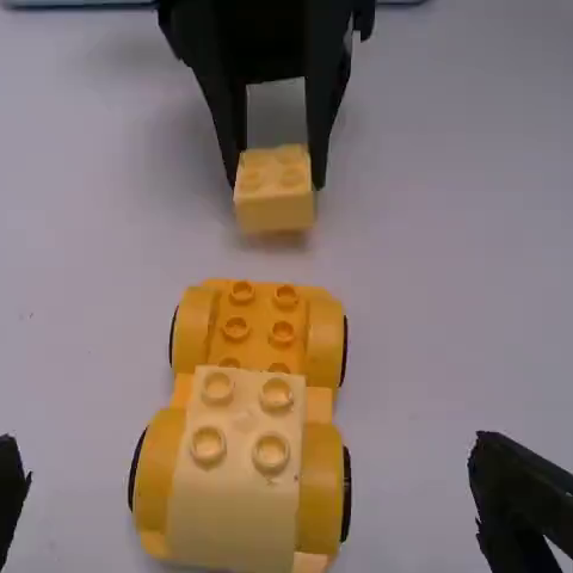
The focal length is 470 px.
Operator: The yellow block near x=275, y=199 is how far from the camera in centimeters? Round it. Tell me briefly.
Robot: The camera is 19 cm from the yellow block near x=275, y=199.
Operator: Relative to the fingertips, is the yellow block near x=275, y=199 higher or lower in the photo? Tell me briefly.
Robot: In the photo, the yellow block near x=275, y=199 appears higher than the fingertips.
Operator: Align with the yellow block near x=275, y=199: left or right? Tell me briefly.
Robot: Right!
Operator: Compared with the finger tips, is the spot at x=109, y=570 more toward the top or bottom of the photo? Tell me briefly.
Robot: The spot at x=109, y=570 is nearer the bottom of the photo than the finger tips.
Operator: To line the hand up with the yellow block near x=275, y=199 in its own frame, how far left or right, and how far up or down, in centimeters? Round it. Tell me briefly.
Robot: Go 1 cm right and 2 cm up.
